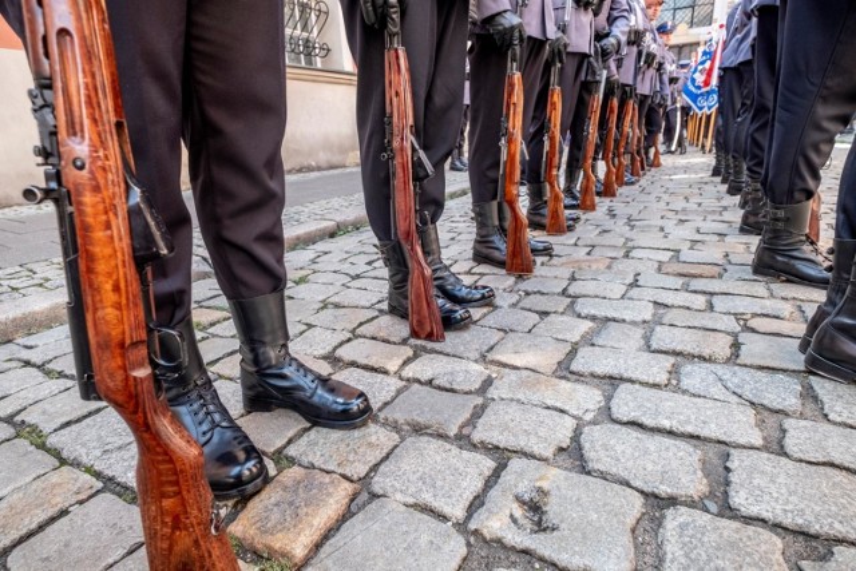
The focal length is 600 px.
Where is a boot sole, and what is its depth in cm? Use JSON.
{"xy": [316, 421], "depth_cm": 118.4}
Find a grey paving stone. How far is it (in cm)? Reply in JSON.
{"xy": [686, 416], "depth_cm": 116.3}
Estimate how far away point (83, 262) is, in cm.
69.0
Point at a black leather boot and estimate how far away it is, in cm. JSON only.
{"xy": [207, 416], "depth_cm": 106.3}
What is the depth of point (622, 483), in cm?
99.9
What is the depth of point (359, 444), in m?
1.13
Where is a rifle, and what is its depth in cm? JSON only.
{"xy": [512, 169], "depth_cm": 200.7}
